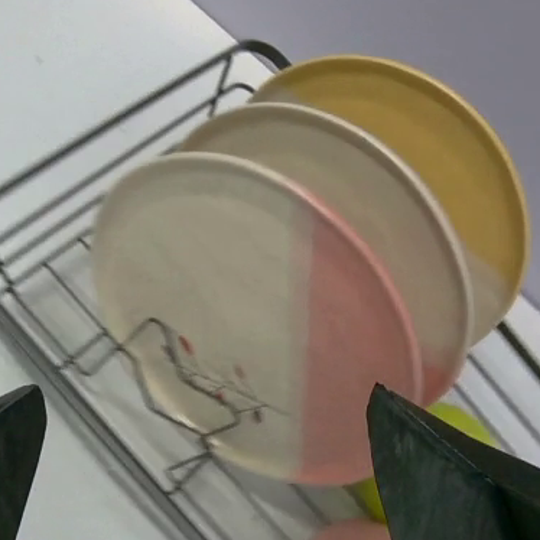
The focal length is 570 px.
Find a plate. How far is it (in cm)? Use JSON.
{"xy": [325, 153], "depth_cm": 26.9}
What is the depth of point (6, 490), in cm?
12.6
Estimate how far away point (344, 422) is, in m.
0.31
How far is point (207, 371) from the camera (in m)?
0.34
